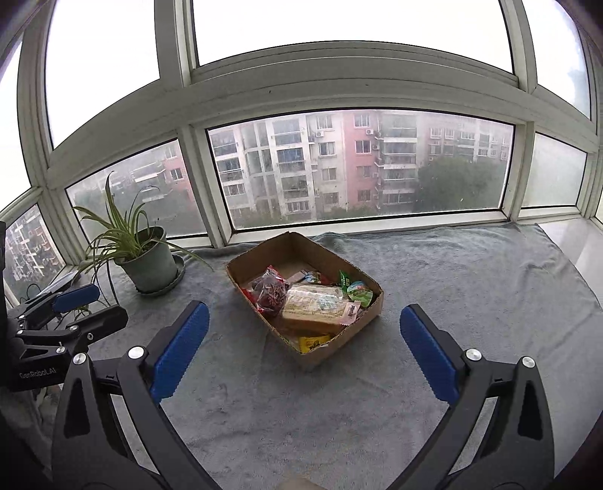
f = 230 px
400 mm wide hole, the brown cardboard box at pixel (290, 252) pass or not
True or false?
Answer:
true
